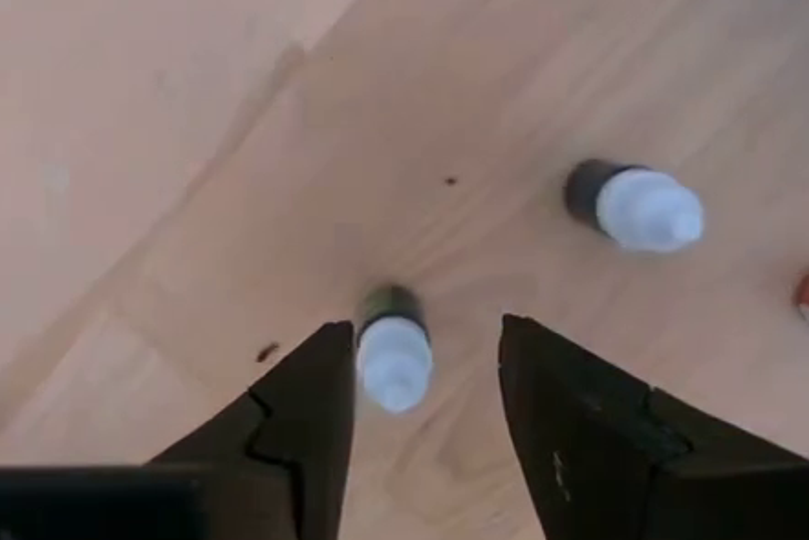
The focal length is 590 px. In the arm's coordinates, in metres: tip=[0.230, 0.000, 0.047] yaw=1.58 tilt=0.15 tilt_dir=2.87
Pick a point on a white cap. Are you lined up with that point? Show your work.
White cap: at (392, 361)
Spot straight below the gripper: (396, 257)
Error right in the picture ≈ -0.004 m
Error up in the picture ≈ -0.013 m
Picture right, in the arm's axes = (cos(yaw), sin(yaw)) = (cos(1.58), sin(1.58)) = (-0.009, 1.000)
Picture up, in the arm's axes = (-sin(yaw), cos(yaw)) = (-1.000, -0.009)
Move = error right * picture right + error up * picture up = -0.004 * (-0.009, 1.000) + (-0.013) * (-1.000, -0.009) = (0.013, -0.004) m
Goal = tip + move = (0.230, 0.000) + (0.013, -0.004) = (0.243, -0.004) m
Distance to move = sqrt(0.013^2 + (-0.004)^2) = 0.014 m
Lined up (within 0.02 m)? 0.014 < 0.02, so yes
